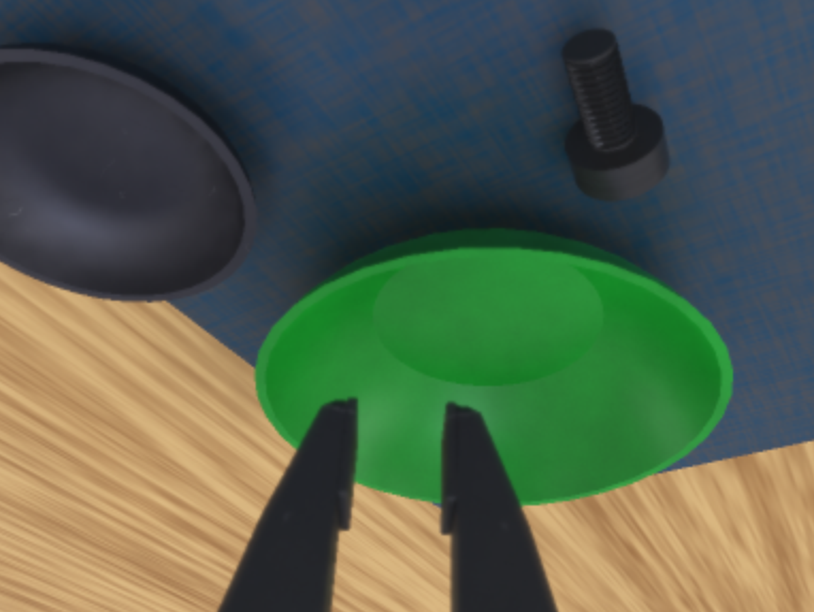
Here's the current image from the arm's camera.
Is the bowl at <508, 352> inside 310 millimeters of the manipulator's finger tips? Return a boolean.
true
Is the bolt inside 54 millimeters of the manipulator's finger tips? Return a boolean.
false
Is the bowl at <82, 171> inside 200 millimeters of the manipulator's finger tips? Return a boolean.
true
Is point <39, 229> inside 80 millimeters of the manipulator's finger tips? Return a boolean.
false
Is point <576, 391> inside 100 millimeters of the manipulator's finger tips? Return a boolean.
false
